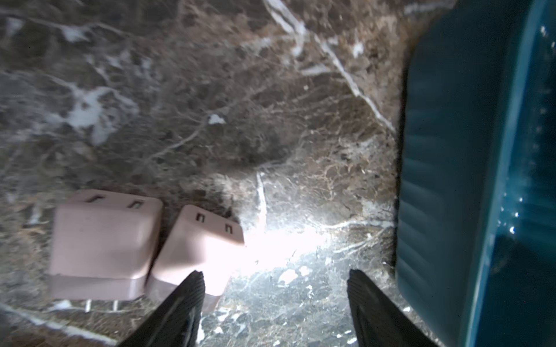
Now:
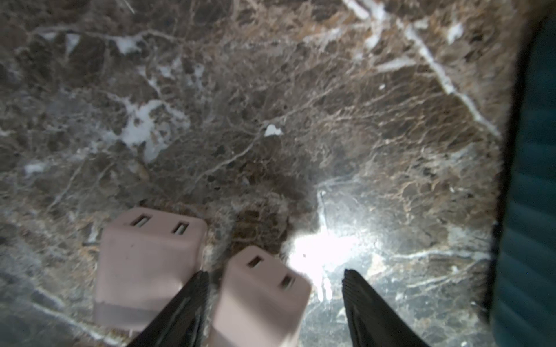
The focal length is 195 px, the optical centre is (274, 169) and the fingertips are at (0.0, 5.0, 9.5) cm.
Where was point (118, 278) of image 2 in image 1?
[75, 250]
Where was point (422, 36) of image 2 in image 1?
[334, 50]
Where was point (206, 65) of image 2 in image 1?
[154, 59]
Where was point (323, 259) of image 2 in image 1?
[264, 231]
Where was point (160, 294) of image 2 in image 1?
[119, 263]
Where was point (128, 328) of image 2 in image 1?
[85, 298]
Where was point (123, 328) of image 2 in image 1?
[81, 298]
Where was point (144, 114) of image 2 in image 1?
[92, 99]
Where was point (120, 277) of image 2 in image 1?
[78, 249]
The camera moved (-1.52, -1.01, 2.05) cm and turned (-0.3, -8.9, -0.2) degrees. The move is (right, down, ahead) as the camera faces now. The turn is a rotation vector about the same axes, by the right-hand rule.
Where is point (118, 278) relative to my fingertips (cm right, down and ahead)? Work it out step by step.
Match in image 1: (75, 250)
Lens distortion: small
Corrected for the turn = (75, 250) rotated by (0.3, 8.9, 0.2) degrees = (129, 238)
Parallax in y = 238 - 278 = -40 px
Pixels from centre = 238 - 169 = 69 px
Depth = (focal length × move down - pixels from centre × move ahead) / parallax = (195 × (-1.01) - 69 × 2.05) / (-40) = (-196.95 - 141.45) / (-40) = -338.4 / (-40) = 8.5 cm
Right of the camera ≈ -6.8 cm
Down from the camera ≈ 4.4 cm
From the fingertips = (right, down, depth) - fingertips = (-6.8, 4.4, 8.5) - (0.0, 5.0, 9.5) = (-6.8, -0.6, -1.0) cm
Is that point where the fingertips would close? no
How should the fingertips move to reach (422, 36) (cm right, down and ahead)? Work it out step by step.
Match in image 1: (334, 50)
Lens distortion: small
Corrected for the turn = (334, 50) rotated by (0.3, 8.9, 0.2) degrees = (370, 41)
Parallax in x = 370 - 422 = -52 px
Pixels from centre = 370 - 274 = 96 px
Depth = (focal length × move right - pixels from centre × move ahead) / parallax = (195 × (-1.52) - 96 × 2.05) / (-52) = (-296.4 - 196.8) / (-52) = -493.2 / (-52) = 9.5 cm
Right of the camera ≈ 7.3 cm
Down from the camera ≈ -6.1 cm
From the fingertips = (right, down, depth) - fingertips = (7.3, -6.1, 9.5) - (0.0, 5.0, 9.5) = (7.3, -11.1, 0.0) cm
Is that point where the fingertips would close? no
